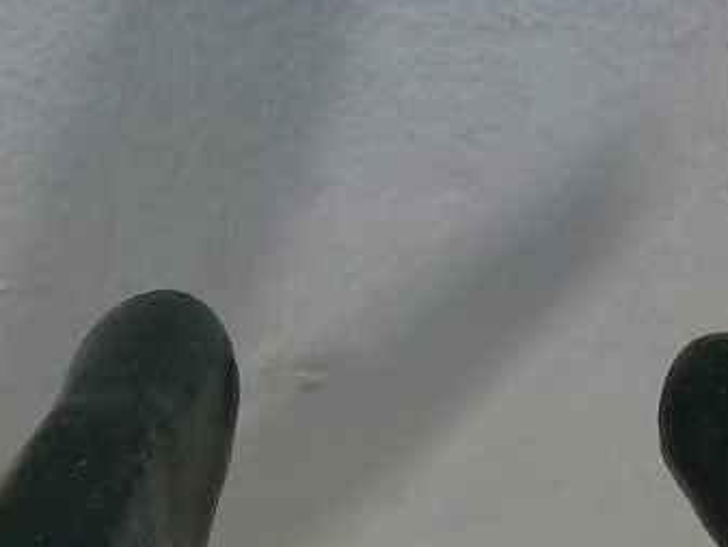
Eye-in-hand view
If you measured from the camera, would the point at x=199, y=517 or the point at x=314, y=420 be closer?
The point at x=199, y=517.
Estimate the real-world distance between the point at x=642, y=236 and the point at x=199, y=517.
Roughly 201 millimetres.
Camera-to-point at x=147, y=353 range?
Roughly 86 millimetres.
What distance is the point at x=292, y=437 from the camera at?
Roughly 278 millimetres.
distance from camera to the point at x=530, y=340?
Roughly 276 millimetres.
